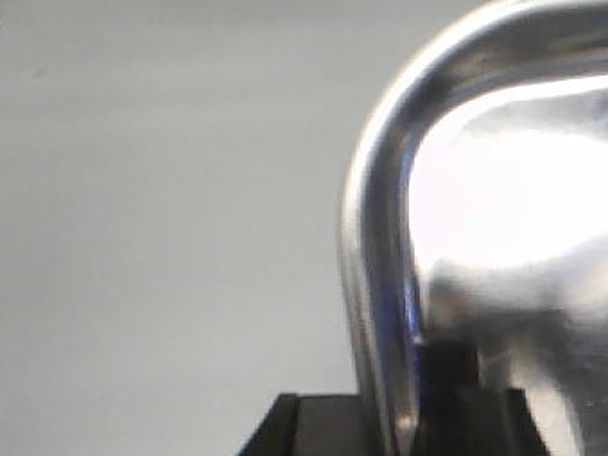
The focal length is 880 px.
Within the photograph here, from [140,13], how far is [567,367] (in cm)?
202.4

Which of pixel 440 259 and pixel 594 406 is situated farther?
pixel 594 406

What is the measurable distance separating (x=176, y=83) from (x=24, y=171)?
36.3cm

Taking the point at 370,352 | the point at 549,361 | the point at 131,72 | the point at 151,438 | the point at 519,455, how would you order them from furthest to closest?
the point at 131,72 > the point at 151,438 > the point at 549,361 > the point at 370,352 > the point at 519,455

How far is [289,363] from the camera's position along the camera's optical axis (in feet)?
4.607

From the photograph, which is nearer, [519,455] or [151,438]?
[519,455]

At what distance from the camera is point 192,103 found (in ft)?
6.078

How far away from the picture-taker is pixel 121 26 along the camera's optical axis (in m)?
2.054

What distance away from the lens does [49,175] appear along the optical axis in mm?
1724

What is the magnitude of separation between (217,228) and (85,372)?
0.343 meters

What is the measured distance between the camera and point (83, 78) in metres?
1.928

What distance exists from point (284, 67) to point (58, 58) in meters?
0.492

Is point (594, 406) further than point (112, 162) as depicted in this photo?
No

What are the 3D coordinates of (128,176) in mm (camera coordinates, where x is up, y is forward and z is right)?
(98, 1709, -329)

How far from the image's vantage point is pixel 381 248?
0.465ft

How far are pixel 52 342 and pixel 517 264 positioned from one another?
137.1cm

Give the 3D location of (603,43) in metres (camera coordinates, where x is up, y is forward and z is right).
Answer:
(0.032, 0.149, 0.052)

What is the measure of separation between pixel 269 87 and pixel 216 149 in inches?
8.60

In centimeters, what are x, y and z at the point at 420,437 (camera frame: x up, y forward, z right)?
(-2.6, 11.1, 1.5)

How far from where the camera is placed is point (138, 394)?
1.386m

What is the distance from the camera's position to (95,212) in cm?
164.9

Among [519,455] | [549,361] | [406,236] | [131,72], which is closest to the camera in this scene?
[519,455]

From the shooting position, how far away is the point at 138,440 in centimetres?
133.2
